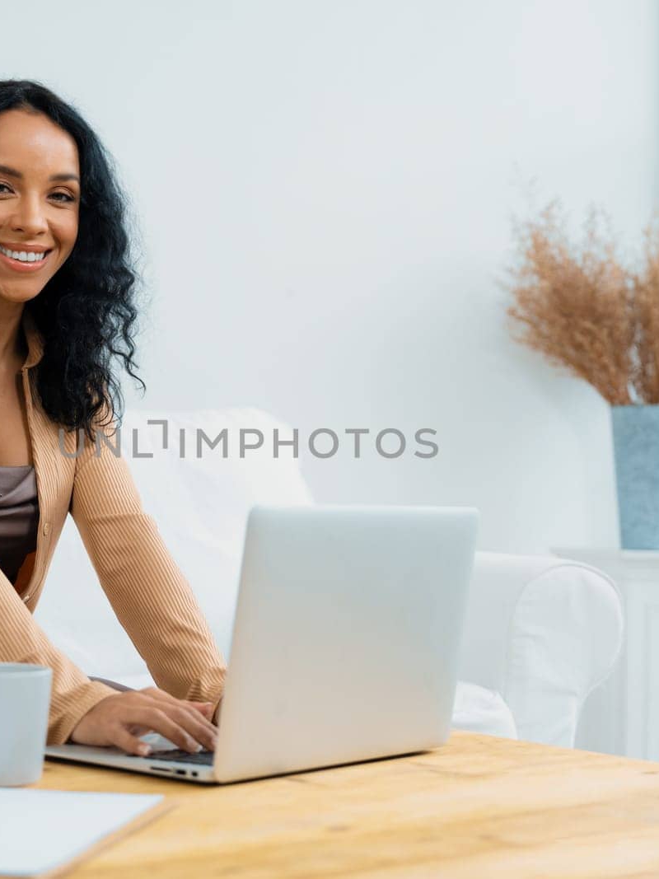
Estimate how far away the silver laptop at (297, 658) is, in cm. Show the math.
Endpoints: (45, 750), (434, 747)
Actual span ≈ 28.9 cm
Span in the image = √((434 - 45)² + (750 - 747)²) = 389 px
Focal length ≈ 1270 px
Distance = focal length · actual span / span in the image = 1270 · 28.9 / 389 = 94.4 cm
